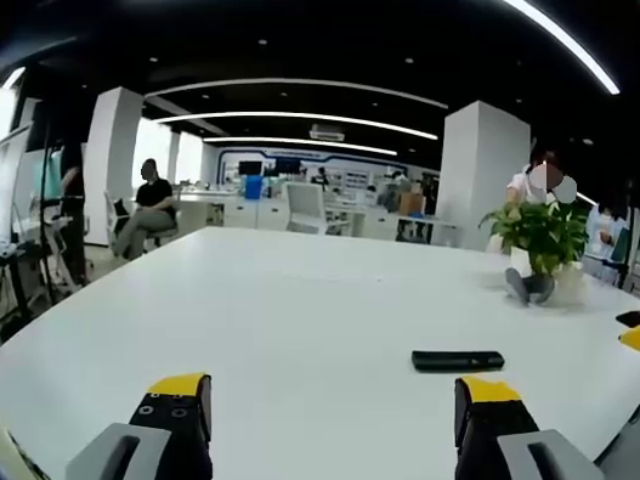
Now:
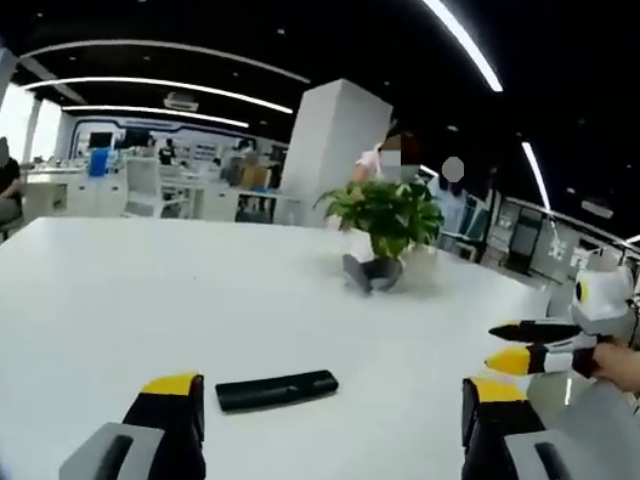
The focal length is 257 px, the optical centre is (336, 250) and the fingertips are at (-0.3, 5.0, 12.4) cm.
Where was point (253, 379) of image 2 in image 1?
[442, 351]
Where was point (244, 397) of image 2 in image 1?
[435, 362]
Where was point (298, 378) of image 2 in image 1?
[475, 354]
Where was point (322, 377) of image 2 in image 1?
[494, 356]
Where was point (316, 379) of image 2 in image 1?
[489, 357]
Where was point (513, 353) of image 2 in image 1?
out of view
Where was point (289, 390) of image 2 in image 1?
[470, 362]
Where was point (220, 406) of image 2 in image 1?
[414, 367]
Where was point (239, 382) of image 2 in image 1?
[431, 351]
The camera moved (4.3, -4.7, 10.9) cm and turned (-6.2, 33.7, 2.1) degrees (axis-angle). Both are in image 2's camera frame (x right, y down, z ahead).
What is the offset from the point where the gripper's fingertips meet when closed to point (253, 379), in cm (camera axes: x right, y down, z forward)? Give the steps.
Match in image 1: (442, 351)
Lens distortion: too large to triangulate
Depth ≈ 28.5 cm
Right of the camera ≈ -10.4 cm
Down from the camera ≈ 16.3 cm
Offset = (right, down, depth) − fingertips = (-10.4, 16.3, 28.5) − (-0.3, 5.0, 12.4) = (-10.1, 11.3, 16.1) cm
Between the fingers? no
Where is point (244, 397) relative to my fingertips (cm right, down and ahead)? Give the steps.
Match in image 1: (435, 362)
Lens distortion: too large to triangulate
Depth ≈ 23.8 cm
Right of the camera ≈ -10.1 cm
Down from the camera ≈ 16.3 cm
Offset = (right, down, depth) − fingertips = (-10.1, 16.3, 23.8) − (-0.3, 5.0, 12.4) = (-9.8, 11.3, 11.4) cm
Between the fingers? no
